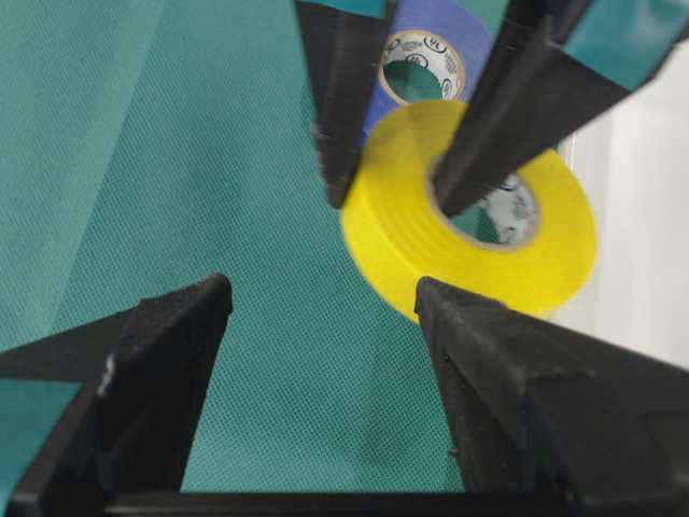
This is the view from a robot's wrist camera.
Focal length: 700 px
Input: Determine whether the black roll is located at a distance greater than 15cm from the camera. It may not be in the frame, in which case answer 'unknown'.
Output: unknown
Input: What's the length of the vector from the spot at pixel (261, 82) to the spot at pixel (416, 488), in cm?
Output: About 16.5cm
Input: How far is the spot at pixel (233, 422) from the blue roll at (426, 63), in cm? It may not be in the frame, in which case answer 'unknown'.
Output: About 16.5cm
